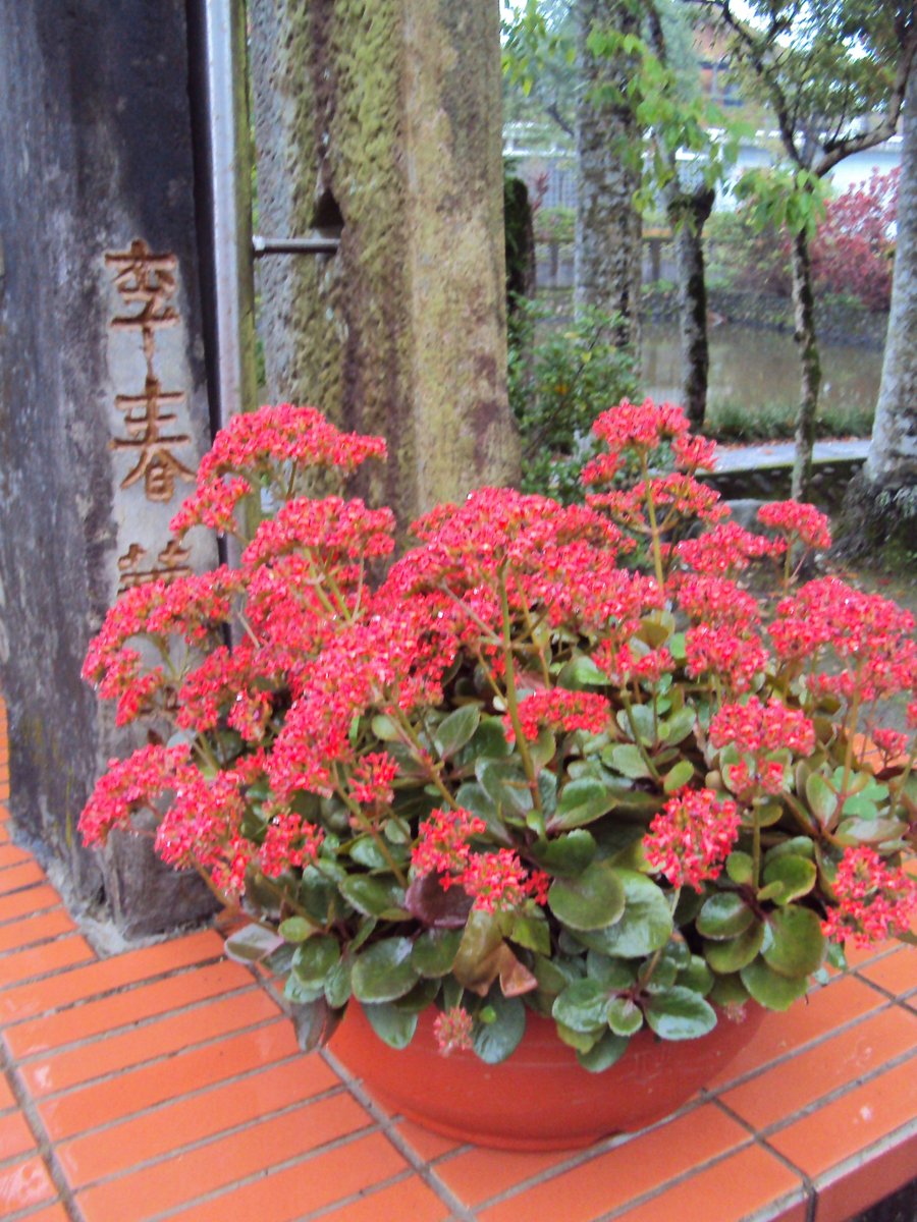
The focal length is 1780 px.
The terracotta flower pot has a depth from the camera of one hundred twenty-nine centimetres.
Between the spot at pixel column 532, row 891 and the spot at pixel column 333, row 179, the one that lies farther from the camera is the spot at pixel column 333, row 179.
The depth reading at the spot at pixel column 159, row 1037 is one hundred forty-six centimetres.
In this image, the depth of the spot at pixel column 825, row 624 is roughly one hundred twenty-nine centimetres.
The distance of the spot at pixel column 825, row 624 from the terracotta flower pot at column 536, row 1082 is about thirty-nine centimetres.
